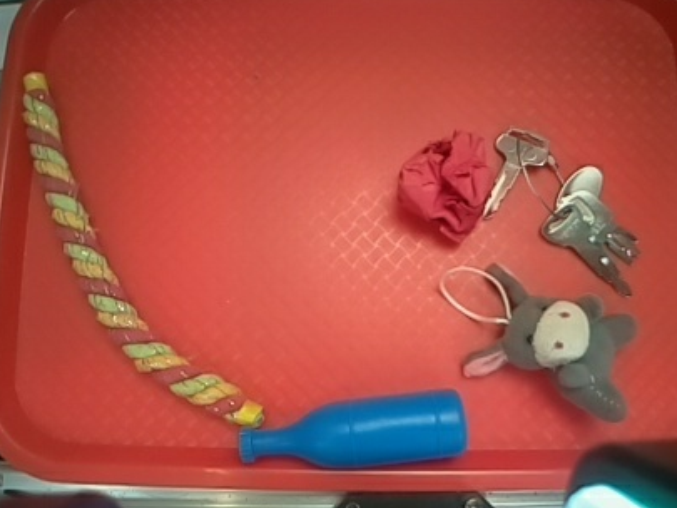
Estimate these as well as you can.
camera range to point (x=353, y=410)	10.2 inches
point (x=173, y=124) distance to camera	12.5 inches
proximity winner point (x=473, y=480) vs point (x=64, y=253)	point (x=473, y=480)
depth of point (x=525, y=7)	12.8 inches
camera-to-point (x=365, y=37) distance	12.7 inches
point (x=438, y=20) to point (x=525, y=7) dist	2.1 inches
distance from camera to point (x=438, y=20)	12.8 inches
